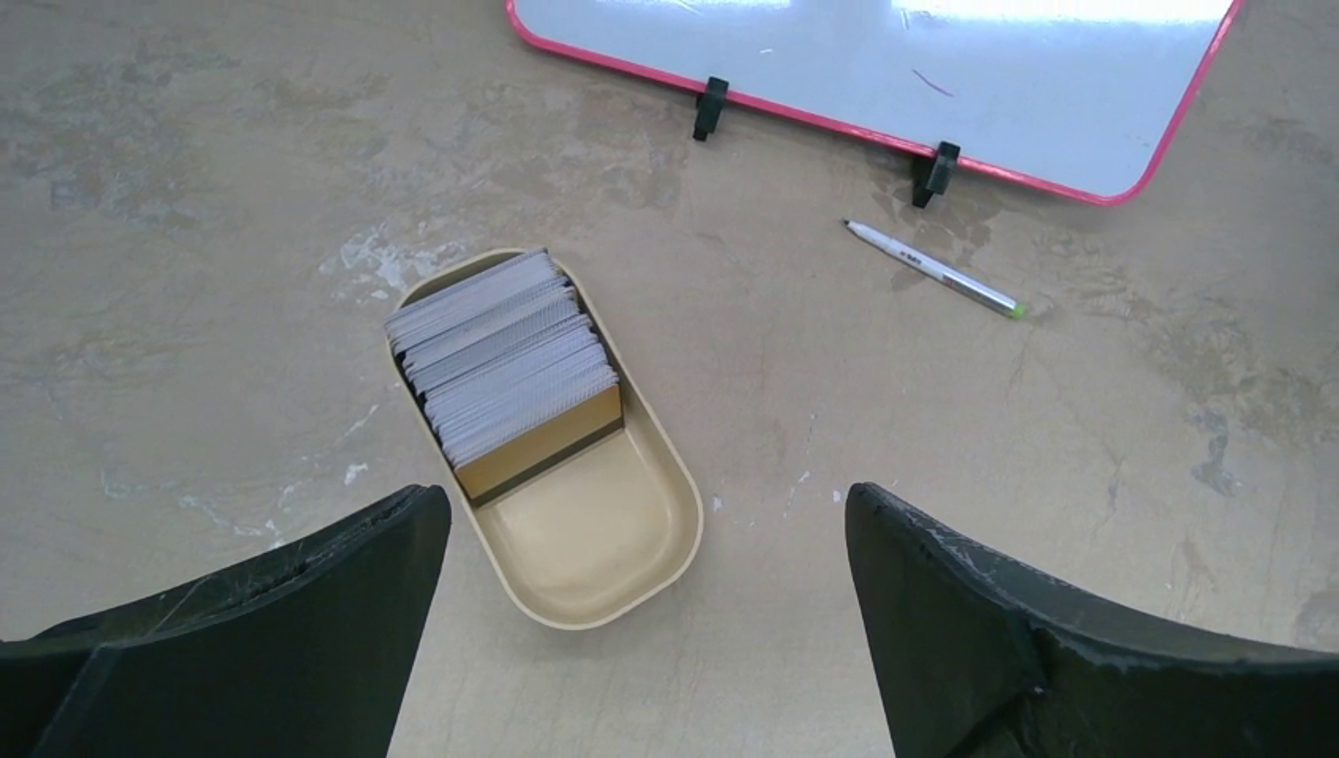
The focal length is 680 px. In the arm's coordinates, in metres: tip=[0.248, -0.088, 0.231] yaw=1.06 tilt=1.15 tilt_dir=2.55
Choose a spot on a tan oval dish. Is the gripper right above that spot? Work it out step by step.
Tan oval dish: pixel (592, 532)
Where the gripper would land: (588, 559)
Gap right in the image ≈ 0.001 m
Gap up in the image ≈ 0.013 m
Image right, in the arm's axes = (cos(yaw), sin(yaw)) = (cos(1.06), sin(1.06)) = (0.489, 0.872)
Image up, in the arm's axes = (-sin(yaw), cos(yaw)) = (-0.872, 0.489)
Move = gap right × image right + gap up × image up = 0.001 × (0.489, 0.872) + 0.013 × (-0.872, 0.489) = (-0.011, 0.007) m
Goal = tip + move = (0.248, -0.088) + (-0.011, 0.007) = (0.237, -0.081) m
Length of the move = √((-0.011)² + 0.007²) = 0.013 m
Lined up (within 0.02 m)? 0.013 < 0.02, so yes
